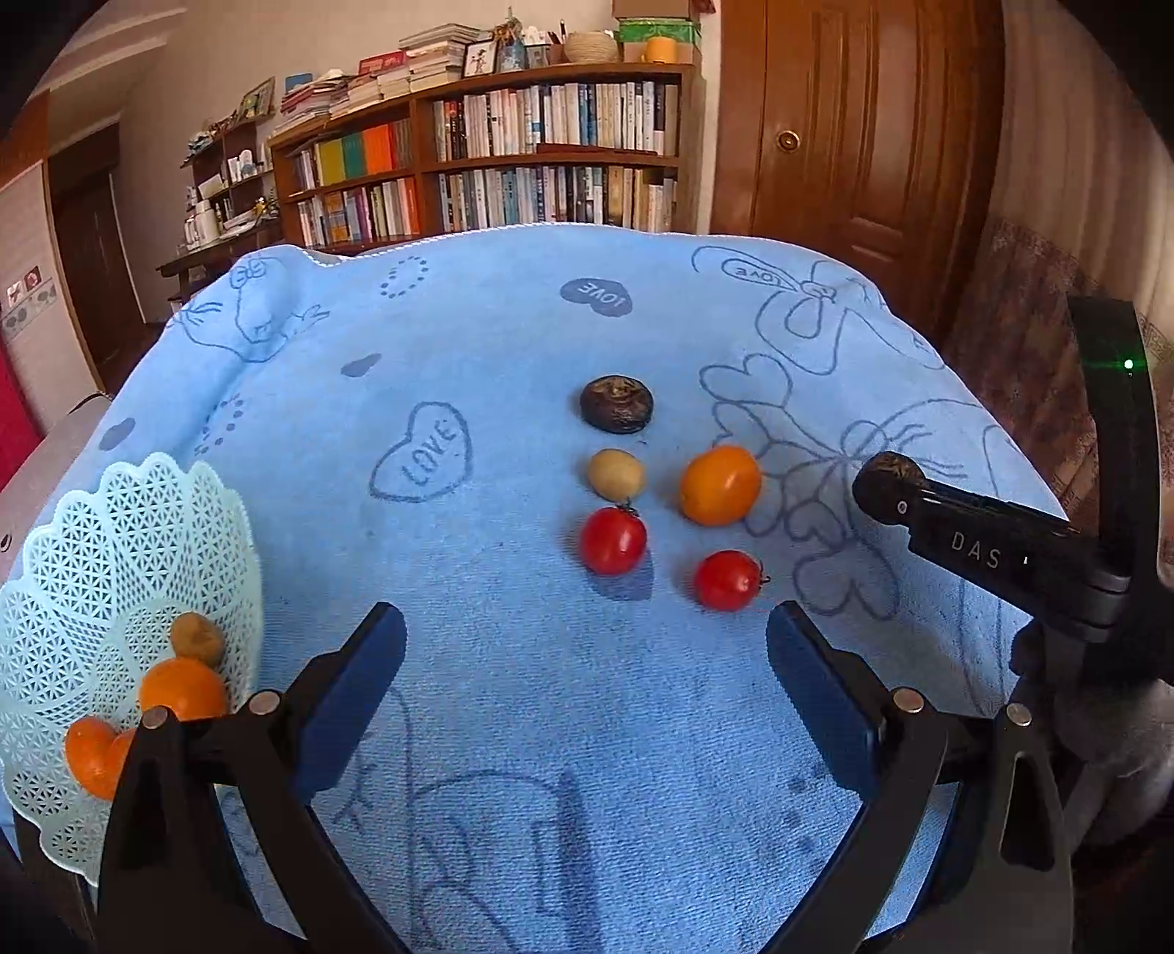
Q: What's the depth of the bookshelf at (425, 177) in this frame?
A: About 114.9 cm.
Q: What's the depth of the small tan fruit at (613, 472) in this frame?
A: About 21.5 cm.
Q: What's the depth of the red tomato at (613, 538) in this frame?
A: About 18.5 cm.
Q: For my lab report, what is the width of the red tomato at (613, 538)?
A: About 2.8 cm.
